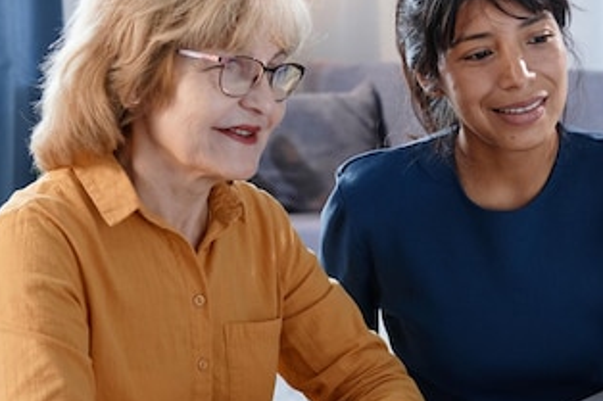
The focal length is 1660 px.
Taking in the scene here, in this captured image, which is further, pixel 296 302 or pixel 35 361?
pixel 296 302

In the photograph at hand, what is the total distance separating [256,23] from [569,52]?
1.85 ft

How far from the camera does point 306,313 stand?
194cm

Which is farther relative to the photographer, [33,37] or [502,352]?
[33,37]

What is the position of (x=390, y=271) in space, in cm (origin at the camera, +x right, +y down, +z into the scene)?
(11, 9, 209)

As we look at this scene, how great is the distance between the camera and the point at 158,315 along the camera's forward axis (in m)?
1.77

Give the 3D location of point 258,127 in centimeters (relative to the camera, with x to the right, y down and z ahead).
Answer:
(-5, -8, 177)

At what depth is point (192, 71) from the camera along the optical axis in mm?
1747

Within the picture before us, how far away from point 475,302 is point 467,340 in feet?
0.16

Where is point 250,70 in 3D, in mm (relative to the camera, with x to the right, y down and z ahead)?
(-53, -137, 1753)

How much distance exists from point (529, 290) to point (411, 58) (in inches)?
13.4

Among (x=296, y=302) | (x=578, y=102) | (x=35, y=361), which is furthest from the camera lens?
(x=578, y=102)

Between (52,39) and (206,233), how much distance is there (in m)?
3.36

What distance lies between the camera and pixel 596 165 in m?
2.09

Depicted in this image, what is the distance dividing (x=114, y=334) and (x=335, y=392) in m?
0.33

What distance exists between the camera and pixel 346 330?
196 centimetres

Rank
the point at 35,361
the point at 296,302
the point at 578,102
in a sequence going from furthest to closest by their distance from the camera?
the point at 578,102, the point at 296,302, the point at 35,361

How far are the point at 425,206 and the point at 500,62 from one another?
204mm

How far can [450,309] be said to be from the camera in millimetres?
2059

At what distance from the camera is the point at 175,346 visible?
70.2 inches

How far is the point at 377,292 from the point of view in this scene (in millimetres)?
2123

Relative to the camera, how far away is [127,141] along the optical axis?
1.82 metres
